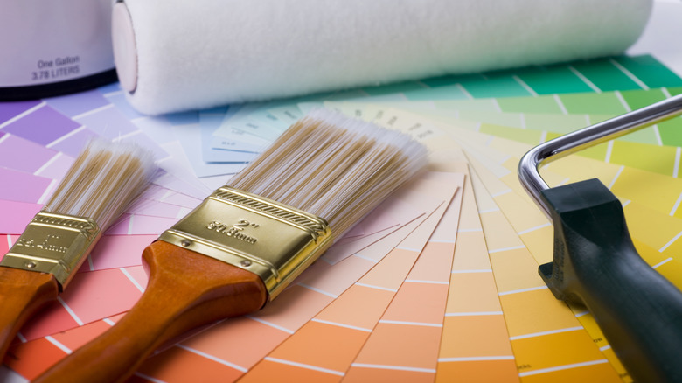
Is it the case that point 344,26 is closer to the camera than the brush bristles located at 333,167? no
Distance, the gold metal ferrule located at 254,235 to the brush bristles located at 333,167? roughly 0.057 m
Range to the gold metal ferrule located at 254,235? roughly 0.388 m
Compute the norm of the vector from point 344,26 to point 680,195. roughly 0.187 m
Which one's nearer, point 434,300 or point 179,45? point 434,300
Could you estimate how far point 680,195 is from the camera? roughly 0.445 m
Distance between point 434,300 and point 179,45 please roughly 0.192 m
